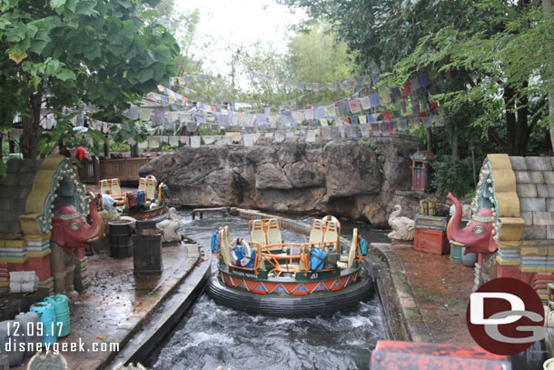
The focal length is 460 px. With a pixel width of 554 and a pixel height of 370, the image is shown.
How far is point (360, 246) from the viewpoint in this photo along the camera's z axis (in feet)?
32.1

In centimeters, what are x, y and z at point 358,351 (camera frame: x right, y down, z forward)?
(135, 277, 768)

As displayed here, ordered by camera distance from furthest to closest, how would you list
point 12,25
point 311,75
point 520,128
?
point 311,75, point 520,128, point 12,25

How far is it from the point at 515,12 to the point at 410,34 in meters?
3.37

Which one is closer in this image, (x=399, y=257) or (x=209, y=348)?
(x=209, y=348)

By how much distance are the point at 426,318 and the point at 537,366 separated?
347 cm

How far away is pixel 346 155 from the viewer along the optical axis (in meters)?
20.3

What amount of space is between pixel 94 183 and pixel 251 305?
17.9 m

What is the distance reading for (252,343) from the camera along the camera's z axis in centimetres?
805

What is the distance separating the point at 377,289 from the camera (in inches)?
405

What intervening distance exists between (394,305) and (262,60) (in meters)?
19.9

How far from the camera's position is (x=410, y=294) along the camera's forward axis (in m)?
8.58

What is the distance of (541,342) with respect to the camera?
4.02m

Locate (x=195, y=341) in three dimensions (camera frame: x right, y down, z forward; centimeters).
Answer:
(-142, 272, 805)

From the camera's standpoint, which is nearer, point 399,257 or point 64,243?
point 64,243

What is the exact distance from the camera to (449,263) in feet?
35.0

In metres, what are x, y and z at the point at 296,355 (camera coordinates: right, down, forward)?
(0.32, 2.80, 7.56)

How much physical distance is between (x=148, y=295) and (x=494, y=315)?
7604 mm

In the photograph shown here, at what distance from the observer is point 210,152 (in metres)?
24.0

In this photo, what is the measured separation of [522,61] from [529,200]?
2.17 m

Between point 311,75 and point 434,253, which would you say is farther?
point 311,75

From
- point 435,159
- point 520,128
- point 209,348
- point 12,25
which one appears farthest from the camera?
point 435,159

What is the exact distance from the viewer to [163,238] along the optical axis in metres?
13.3
